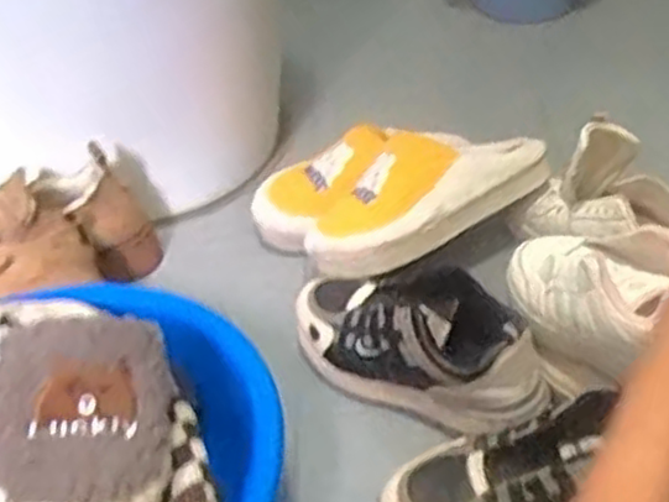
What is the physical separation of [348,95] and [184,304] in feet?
2.185

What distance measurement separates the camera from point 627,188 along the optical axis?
0.761 metres

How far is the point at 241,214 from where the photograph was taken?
89.9cm

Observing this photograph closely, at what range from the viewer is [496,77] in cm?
148.7

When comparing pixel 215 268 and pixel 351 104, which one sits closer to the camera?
pixel 215 268

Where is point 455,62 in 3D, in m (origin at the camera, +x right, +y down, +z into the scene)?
(0.208, -0.324, 1.418)

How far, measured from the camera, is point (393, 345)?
2.201ft

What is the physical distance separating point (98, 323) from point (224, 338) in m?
0.130

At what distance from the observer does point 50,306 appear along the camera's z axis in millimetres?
671

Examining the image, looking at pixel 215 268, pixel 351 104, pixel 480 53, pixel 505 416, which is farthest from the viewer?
pixel 480 53

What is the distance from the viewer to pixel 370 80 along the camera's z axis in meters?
1.302

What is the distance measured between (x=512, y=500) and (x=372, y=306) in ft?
0.660

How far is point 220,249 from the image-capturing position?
888mm

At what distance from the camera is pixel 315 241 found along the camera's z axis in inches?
29.94

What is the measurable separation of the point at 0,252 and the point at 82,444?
29.0 cm

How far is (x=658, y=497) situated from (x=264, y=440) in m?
0.335

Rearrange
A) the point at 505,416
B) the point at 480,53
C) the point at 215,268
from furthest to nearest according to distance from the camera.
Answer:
the point at 480,53 → the point at 215,268 → the point at 505,416

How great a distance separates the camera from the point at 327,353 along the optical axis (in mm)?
725

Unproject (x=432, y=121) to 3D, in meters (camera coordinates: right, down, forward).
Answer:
(0.170, -0.225, 1.448)

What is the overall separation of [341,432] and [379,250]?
15.9 cm

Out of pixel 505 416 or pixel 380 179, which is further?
pixel 380 179

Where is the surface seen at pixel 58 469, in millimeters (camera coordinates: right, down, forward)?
(-150, 119, 490)

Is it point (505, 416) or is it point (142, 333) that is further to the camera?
point (505, 416)
